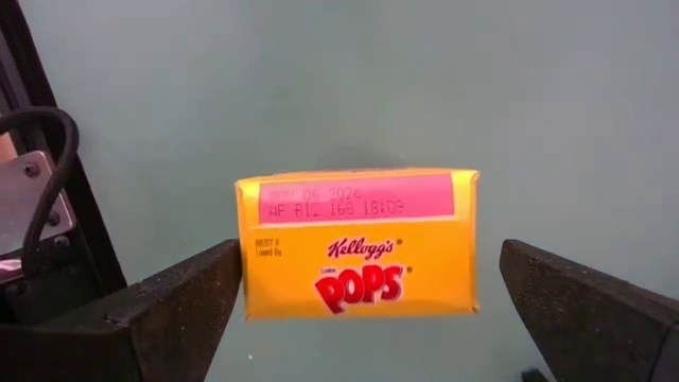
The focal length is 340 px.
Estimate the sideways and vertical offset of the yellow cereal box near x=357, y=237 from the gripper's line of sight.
left 0.006 meters, then up 0.011 meters
